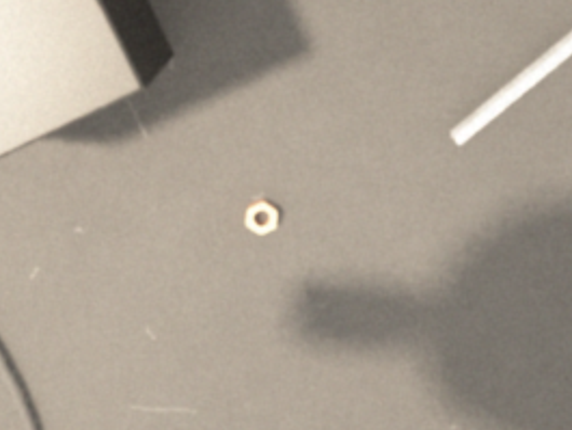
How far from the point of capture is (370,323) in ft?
0.877

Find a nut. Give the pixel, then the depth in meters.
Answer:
(262, 225), 0.250 meters

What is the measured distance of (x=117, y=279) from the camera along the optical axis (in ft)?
0.840

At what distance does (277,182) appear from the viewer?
0.818 ft

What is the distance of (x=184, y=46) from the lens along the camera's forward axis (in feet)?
0.769

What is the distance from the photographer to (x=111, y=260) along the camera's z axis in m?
0.254

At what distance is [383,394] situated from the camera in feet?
0.908

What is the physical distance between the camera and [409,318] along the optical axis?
0.879 ft

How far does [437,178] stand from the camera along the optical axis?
0.253 metres

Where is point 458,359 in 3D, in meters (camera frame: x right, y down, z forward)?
(0.066, 0.055, 0.274)

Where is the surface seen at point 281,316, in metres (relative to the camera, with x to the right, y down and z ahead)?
(-0.002, 0.037, 0.264)
